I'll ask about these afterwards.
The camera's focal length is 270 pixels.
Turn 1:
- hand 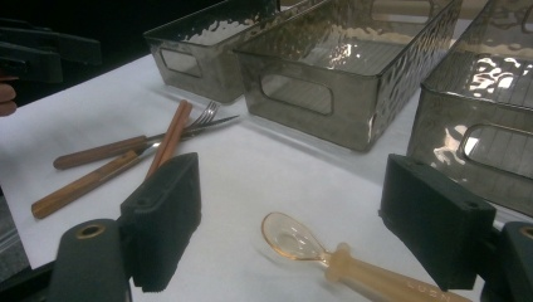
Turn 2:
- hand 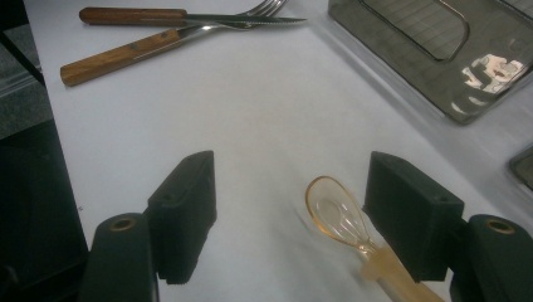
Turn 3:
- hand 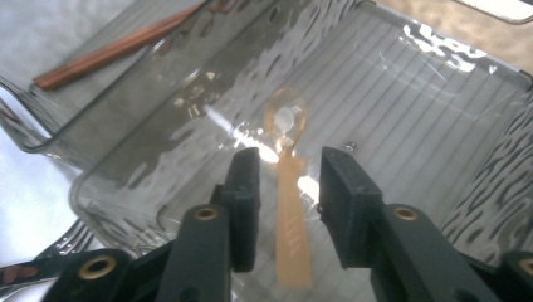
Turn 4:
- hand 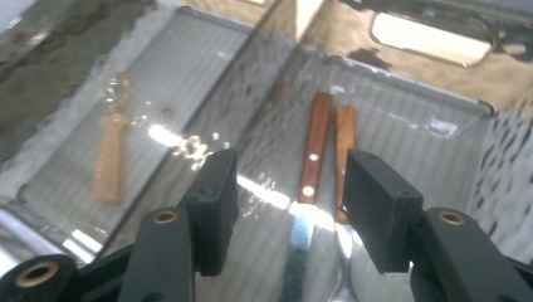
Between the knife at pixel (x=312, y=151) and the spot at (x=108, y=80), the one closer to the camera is the knife at pixel (x=312, y=151).
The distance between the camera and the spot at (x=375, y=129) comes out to 23.2 centimetres.
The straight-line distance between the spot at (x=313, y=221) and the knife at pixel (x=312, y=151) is 5.4 centimetres.
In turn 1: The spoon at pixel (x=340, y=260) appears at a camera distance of 16.7 centimetres.
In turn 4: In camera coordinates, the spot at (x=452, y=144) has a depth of 22.0 centimetres.
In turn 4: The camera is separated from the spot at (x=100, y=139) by 25.0 centimetres.
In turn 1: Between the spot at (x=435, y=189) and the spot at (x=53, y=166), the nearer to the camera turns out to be the spot at (x=435, y=189).
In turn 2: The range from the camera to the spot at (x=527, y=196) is 16.2 centimetres.
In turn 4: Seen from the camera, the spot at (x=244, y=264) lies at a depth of 19.7 centimetres.
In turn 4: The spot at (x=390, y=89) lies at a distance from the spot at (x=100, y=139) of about 26.8 centimetres.
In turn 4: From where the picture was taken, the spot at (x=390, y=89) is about 24.6 centimetres away.
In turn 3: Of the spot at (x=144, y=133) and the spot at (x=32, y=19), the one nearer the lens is the spot at (x=144, y=133).
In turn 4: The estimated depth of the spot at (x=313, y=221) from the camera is 20.3 centimetres.
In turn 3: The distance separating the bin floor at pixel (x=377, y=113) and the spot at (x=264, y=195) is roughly 10.3 centimetres.
